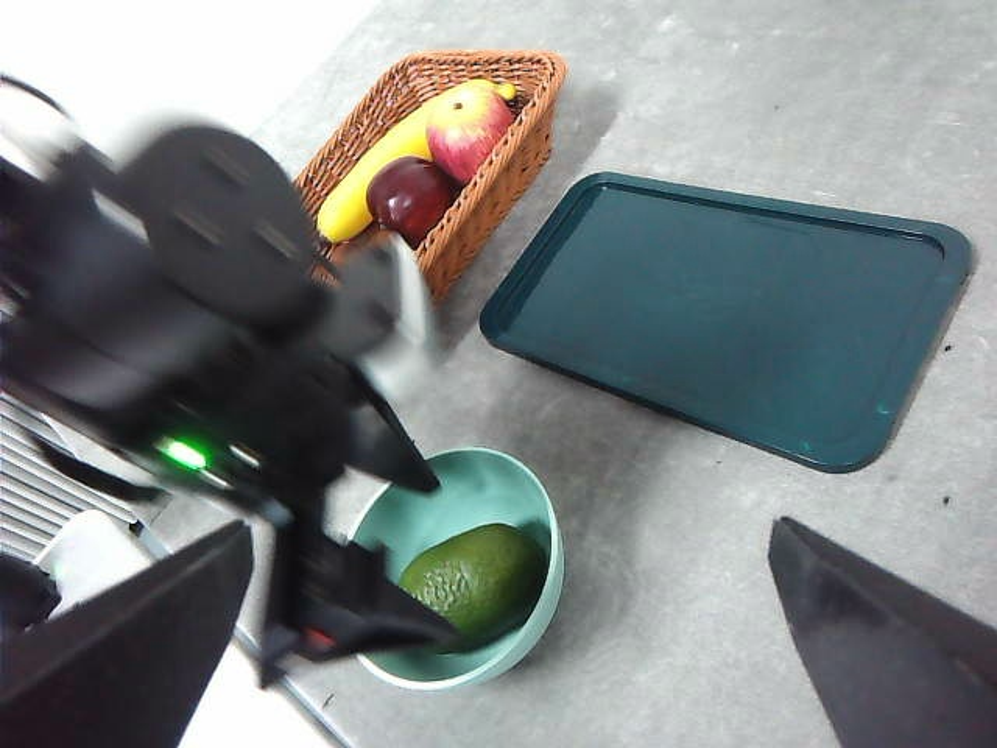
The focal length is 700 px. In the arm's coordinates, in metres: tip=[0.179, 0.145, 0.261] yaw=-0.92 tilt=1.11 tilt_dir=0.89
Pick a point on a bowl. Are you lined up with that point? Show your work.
Bowl: at (530, 522)
Spot straight below the gripper: below the image
Offset right in the image ≈ -0.087 m
Offset up in the image ≈ 0.123 m
Image right, in the arm's axes = (cos(yaw), sin(yaw)) = (cos(-0.92), sin(-0.92)) = (0.606, -0.796)
Image up, in the arm's axes = (-sin(yaw), cos(yaw)) = (0.796, 0.606)
Move = offset right × image right + offset up × image up = -0.087 × (0.606, -0.796) + 0.123 × (0.796, 0.606) = (0.045, 0.144) m
Goal = tip + move = (0.179, 0.145) + (0.045, 0.144) = (0.224, 0.289) m
Length of the move = √(0.045² + 0.144²) = 0.151 m
Lined up (within 0.02 m)? 0.151 ≥ 0.02, so no
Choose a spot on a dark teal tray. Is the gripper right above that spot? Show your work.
Dark teal tray: at (732, 312)
Spot straight below the gripper: below the image
Offset right in the image ≈ 0.042 m
Offset up in the image ≈ 0.240 m
Image right, in the arm's axes = (cos(yaw), sin(yaw)) = (cos(-0.92), sin(-0.92)) = (0.606, -0.796)
Image up, in the arm's axes = (-sin(yaw), cos(yaw)) = (0.796, 0.606)
Move = offset right × image right + offset up × image up = 0.042 × (0.606, -0.796) + 0.240 × (0.796, 0.606) = (0.216, 0.112) m
Goal = tip + move = (0.179, 0.145) + (0.216, 0.112) = (0.395, 0.257) m
Length of the move = √(0.216² + 0.112²) = 0.243 m
Lined up (within 0.02 m)? 0.243 ≥ 0.02, so no
